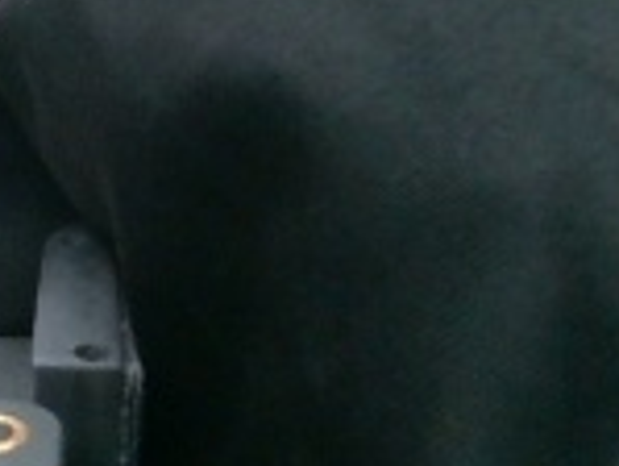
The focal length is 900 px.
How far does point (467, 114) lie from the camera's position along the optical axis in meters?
0.07

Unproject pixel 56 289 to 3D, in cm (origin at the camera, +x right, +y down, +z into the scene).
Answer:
(-2.5, 0.6, 8.7)

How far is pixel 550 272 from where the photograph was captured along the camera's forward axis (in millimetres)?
65

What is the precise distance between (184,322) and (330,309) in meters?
0.02

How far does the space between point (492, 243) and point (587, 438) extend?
1.4 cm

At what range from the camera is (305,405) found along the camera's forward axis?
0.07 m

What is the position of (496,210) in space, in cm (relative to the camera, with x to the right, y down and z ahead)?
(1.2, -0.2, 6.6)

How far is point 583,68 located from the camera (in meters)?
0.07

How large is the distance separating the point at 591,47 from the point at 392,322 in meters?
0.03

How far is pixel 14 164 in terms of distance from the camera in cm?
10.0

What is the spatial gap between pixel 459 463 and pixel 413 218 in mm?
17

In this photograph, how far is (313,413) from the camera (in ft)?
0.22

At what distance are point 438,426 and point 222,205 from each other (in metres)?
0.02

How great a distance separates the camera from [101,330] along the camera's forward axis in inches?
3.21

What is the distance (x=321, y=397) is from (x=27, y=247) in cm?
4.7

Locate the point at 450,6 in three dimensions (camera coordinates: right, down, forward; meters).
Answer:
(0.010, -0.017, 0.074)

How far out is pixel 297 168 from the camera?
70mm

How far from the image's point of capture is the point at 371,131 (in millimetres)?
68
